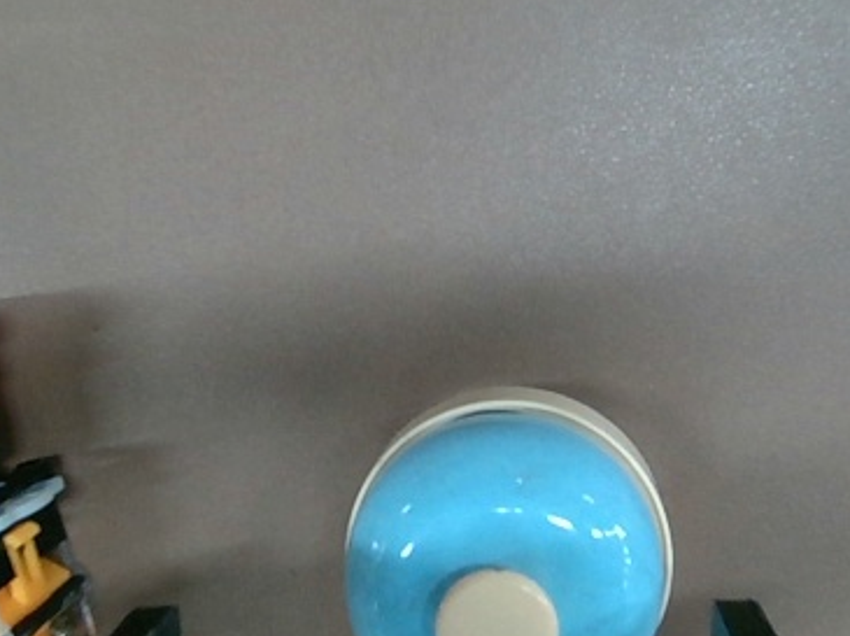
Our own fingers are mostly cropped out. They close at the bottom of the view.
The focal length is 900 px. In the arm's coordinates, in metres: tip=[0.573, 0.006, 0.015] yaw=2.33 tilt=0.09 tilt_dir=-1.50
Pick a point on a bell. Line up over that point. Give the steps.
Bell: at (506, 597)
Spot straight below the gripper: (446, 620)
Error right in the image ≈ 0.012 m
Error up in the image ≈ 0.011 m
Image right, in the arm's axes = (cos(yaw), sin(yaw)) = (cos(2.33), sin(2.33)) = (-0.688, 0.725)
Image up, in the arm's axes = (-sin(yaw), cos(yaw)) = (-0.725, -0.688)
Move = error right × image right + error up × image up = 0.012 × (-0.688, 0.725) + 0.011 × (-0.725, -0.688) = (-0.016, 0.001) m
Target = tip + move = (0.573, 0.006) + (-0.016, 0.001) = (0.557, 0.007) m
Length of the move = √((-0.016)² + 0.001²) = 0.016 m
Lined up before the move (within 0.02 m)? 0.016 < 0.02, so yes
